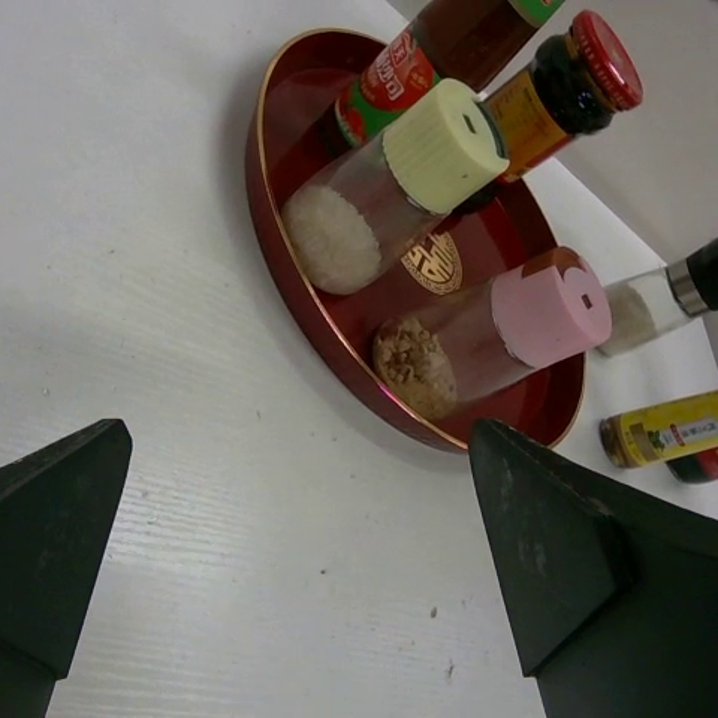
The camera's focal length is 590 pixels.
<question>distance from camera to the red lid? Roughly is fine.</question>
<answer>33 cm.</answer>
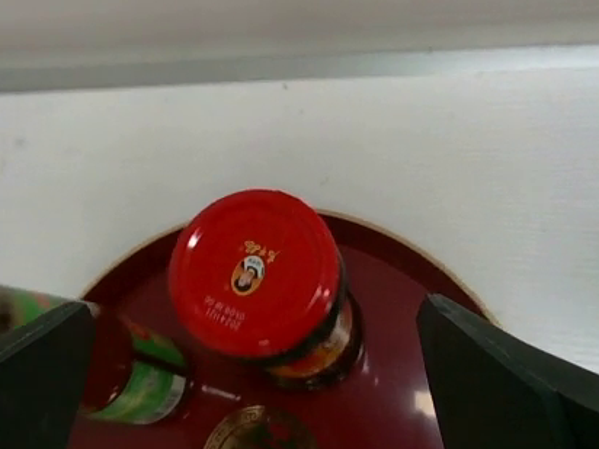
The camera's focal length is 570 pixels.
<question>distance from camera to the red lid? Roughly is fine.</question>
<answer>22 cm.</answer>
